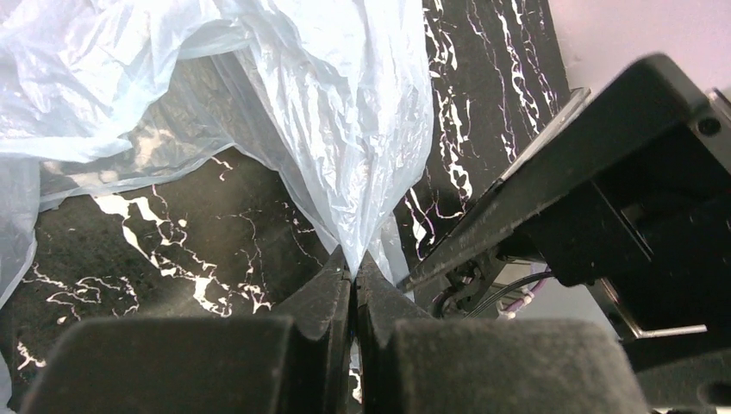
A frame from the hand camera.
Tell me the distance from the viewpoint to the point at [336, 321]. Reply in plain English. Looks like 80 millimetres.
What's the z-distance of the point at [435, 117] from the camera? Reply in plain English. The point at [435, 117] sits about 345 millimetres away.
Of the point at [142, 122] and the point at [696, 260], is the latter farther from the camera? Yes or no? no
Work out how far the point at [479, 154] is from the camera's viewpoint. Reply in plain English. 389 millimetres, roughly.
